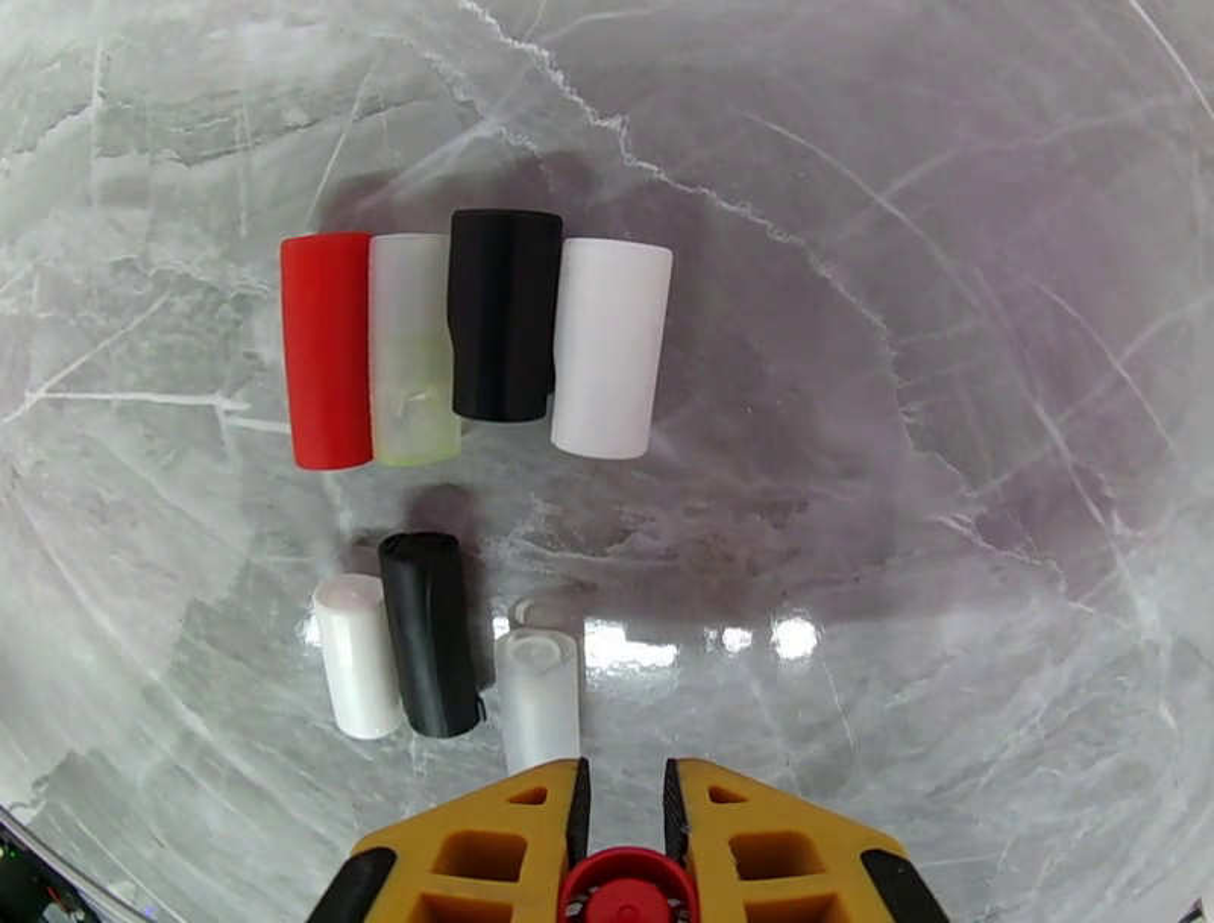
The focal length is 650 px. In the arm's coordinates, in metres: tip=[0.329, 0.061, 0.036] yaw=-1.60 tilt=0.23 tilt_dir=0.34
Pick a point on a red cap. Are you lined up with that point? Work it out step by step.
Red cap: at (630, 894)
Where the gripper would land: (648, 677)
Offset right in the image ~ 0.001 m
Offset up in the image ~ 0.008 m, after correcting for the viewing angle (in raw pixels, the point is below the landing spot)
Image right, in the arm's axes = (cos(yaw), sin(yaw)) = (cos(-1.60), sin(-1.60)) = (-0.029, -1.000)
Image up, in the arm's axes = (-sin(yaw), cos(yaw)) = (1.000, -0.029)
Move = offset right * image right + offset up * image up = 0.001 * (-0.029, -1.000) + 0.008 * (1.000, -0.029) = (0.008, -0.001) m
New position = tip + move = (0.329, 0.061) + (0.008, -0.001) = (0.337, 0.060) m
Length of the move = sqrt(0.008**2 + (-0.001)**2) = 0.008 m
Lined up (within 0.02 m)? 0.008 < 0.02, so yes
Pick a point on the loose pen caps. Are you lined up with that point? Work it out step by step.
Loose pen caps: at (501, 311)
Where the gripper would land: (648, 677)
Offset right in the image ~ -0.021 m
Offset up in the image ~ 0.068 m
Image right, in the arm's axes = (cos(yaw), sin(yaw)) = (cos(-1.60), sin(-1.60)) = (-0.029, -1.000)
Image up, in the arm's axes = (-sin(yaw), cos(yaw)) = (1.000, -0.029)
Move = offset right * image right + offset up * image up = -0.021 * (-0.029, -1.000) + 0.068 * (1.000, -0.029) = (0.069, 0.019) m
New position = tip + move = (0.329, 0.061) + (0.069, 0.019) = (0.398, 0.080) m
Length of the move = sqrt(0.069**2 + 0.019**2) = 0.072 m
Lined up (within 0.02 m)? 0.072 >= 0.02, so no
